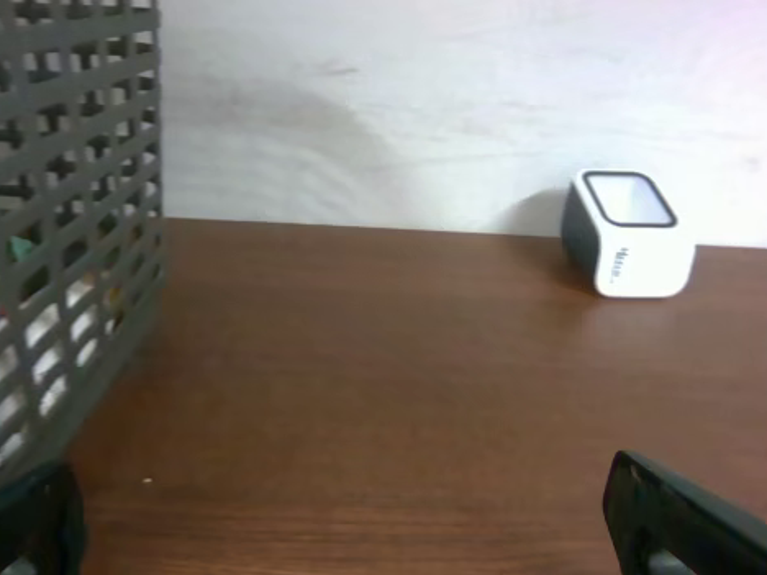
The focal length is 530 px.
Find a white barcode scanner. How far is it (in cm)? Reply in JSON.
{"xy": [628, 243], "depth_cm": 47.6}
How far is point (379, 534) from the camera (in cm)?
27.6
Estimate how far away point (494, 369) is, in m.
0.401
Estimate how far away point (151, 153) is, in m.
0.365
